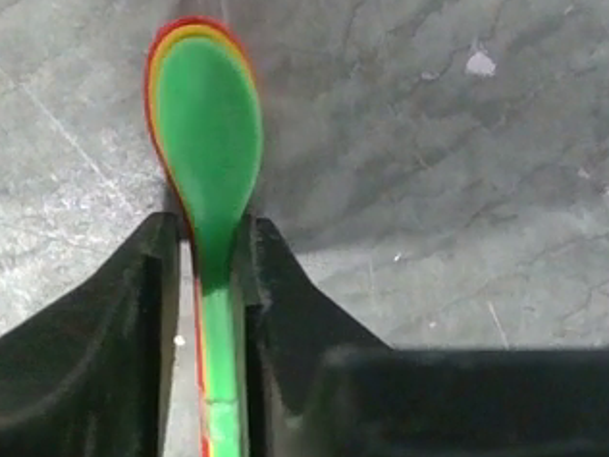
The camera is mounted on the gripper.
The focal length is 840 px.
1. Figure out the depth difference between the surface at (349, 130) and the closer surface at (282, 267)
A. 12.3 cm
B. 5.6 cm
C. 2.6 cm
C
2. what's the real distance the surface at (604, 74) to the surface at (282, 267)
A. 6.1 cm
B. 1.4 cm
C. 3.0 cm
A
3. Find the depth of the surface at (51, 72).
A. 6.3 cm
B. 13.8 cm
B
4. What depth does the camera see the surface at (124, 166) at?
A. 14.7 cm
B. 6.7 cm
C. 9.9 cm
A
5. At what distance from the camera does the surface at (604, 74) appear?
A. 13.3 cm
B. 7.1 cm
A
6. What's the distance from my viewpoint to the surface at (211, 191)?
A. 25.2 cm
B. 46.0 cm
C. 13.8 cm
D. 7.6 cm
C
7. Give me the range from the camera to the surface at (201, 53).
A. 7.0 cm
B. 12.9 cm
B
